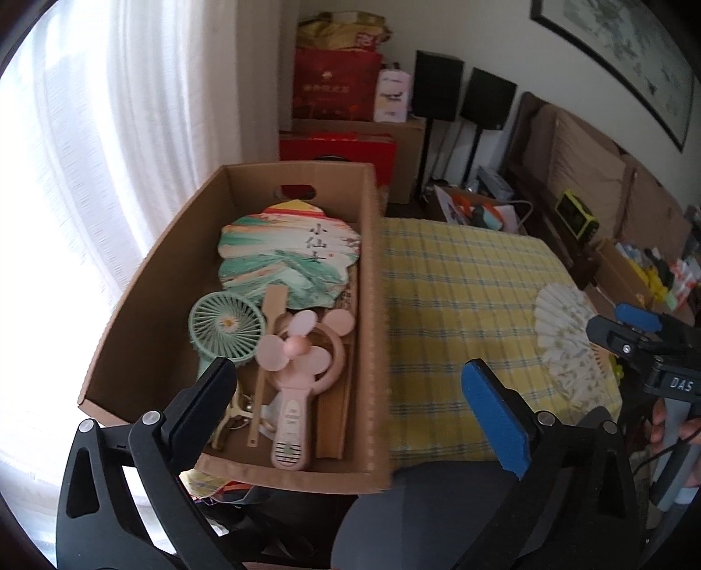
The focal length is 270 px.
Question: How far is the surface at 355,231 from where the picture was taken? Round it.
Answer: approximately 39 centimetres

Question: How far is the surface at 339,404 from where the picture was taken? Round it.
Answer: approximately 24 centimetres

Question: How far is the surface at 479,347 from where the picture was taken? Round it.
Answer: approximately 30 centimetres

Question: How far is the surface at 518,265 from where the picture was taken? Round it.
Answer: approximately 42 centimetres

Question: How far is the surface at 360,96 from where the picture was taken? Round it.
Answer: approximately 60 centimetres

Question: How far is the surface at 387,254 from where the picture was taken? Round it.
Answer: approximately 40 centimetres

